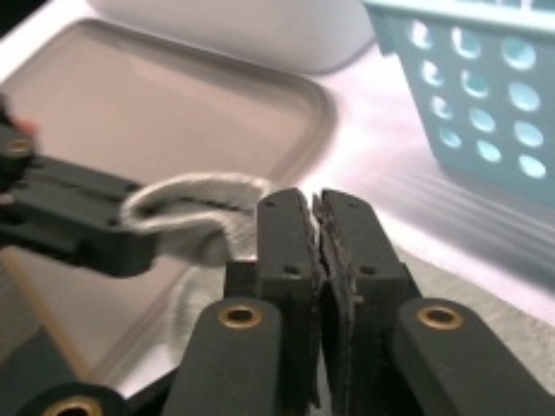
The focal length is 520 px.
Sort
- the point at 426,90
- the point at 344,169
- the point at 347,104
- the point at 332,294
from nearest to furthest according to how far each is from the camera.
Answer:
the point at 332,294 < the point at 426,90 < the point at 344,169 < the point at 347,104

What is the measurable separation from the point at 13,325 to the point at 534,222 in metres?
0.230

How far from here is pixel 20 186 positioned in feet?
0.452

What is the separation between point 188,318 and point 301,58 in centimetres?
14.0

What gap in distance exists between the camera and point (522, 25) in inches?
4.66

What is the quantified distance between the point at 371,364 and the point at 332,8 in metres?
0.198

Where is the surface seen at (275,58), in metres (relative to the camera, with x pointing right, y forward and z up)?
(-0.001, 0.276, 0.079)

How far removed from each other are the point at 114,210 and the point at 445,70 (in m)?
0.103

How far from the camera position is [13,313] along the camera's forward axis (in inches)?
9.97

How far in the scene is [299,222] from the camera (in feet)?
0.310

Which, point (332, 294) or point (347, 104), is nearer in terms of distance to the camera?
point (332, 294)

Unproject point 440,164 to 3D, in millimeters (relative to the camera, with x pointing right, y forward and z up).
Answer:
(64, 206, 17)

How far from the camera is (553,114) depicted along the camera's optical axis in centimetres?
13.9

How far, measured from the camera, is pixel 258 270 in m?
0.080

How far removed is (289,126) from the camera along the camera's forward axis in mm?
253

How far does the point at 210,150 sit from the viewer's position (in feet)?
0.875

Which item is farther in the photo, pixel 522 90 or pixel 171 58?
pixel 171 58

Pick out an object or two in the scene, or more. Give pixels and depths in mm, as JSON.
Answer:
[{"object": "grey sock", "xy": [195, 212], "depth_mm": 144}]
